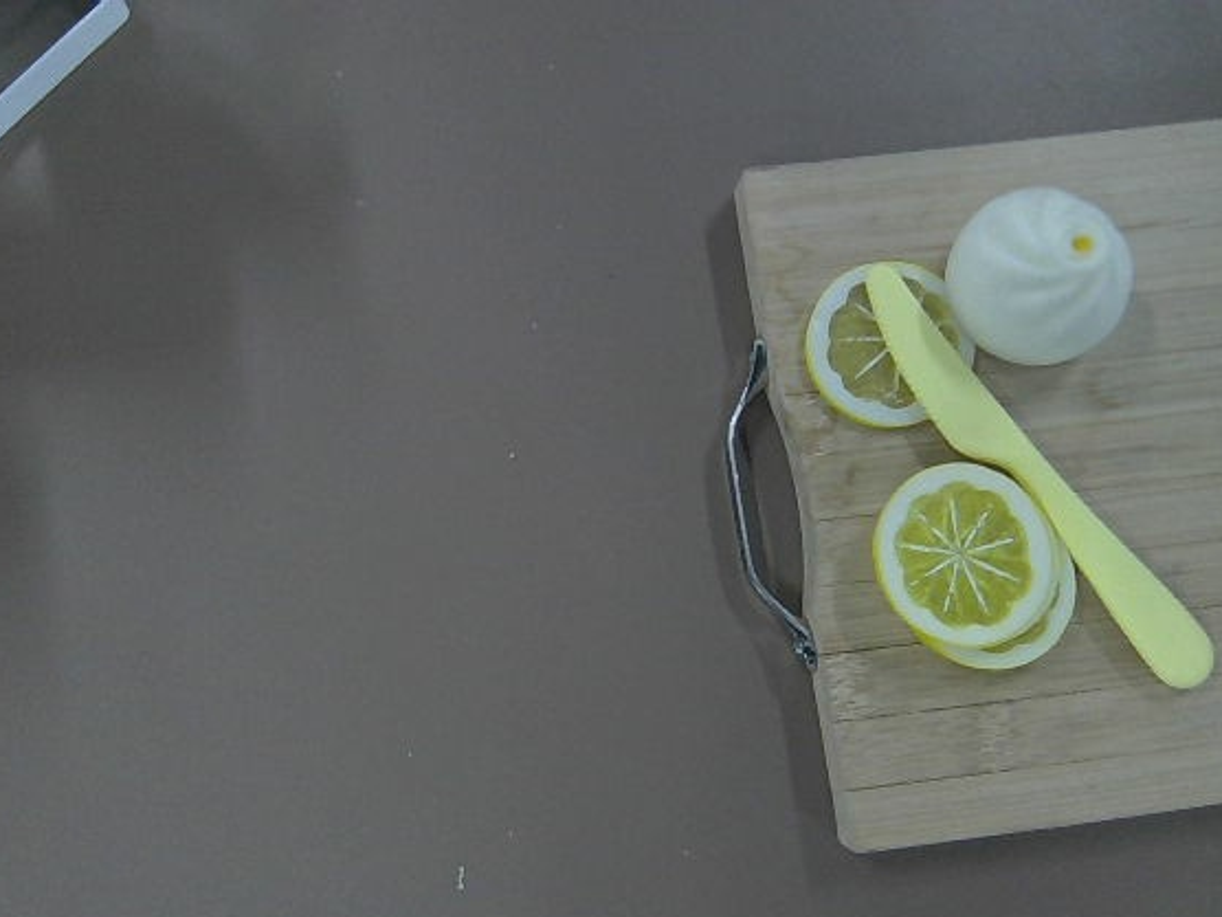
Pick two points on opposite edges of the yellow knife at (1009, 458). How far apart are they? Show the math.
Real size ≈ 16.8 cm
Edge pixels: (868, 294), (1201, 681)
Apparent size = √((1201 − 868)² + (681 − 294)²) = 511 px
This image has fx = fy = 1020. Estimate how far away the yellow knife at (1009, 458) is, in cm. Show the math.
Depth = focal length × real size ÷ apparent size = 1020 × 16.8 ÷ 511 = 33.5 cm
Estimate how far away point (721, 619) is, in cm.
35.2
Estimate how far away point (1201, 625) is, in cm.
34.4
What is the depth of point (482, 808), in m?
0.342
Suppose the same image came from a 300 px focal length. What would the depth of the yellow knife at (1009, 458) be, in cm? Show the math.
Depth = focal length × real size ÷ apparent size = 300 × 16.8 ÷ 511 = 9.9 cm
